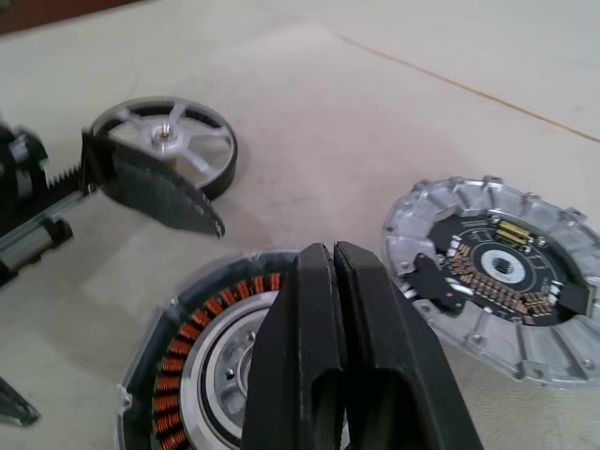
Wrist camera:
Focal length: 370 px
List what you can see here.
Black gripper fingers, a ring of copper coils in a round housing, a spoked metal wheel with a dark rim, a round metal part holding a circuit board, and another dark gripper at the left.

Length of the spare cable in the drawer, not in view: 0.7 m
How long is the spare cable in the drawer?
0.7 m

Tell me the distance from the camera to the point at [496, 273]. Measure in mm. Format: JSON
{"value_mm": 146}

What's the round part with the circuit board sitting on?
It's lying on the pale work surface.

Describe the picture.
A wrist-camera view of black gripper fingers over what looks like a disassembled electric motor, its round parts spread on a pale surface.

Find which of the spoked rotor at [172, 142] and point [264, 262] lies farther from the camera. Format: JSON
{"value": "spoked rotor at [172, 142]"}

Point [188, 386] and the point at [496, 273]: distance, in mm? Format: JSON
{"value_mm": 123}

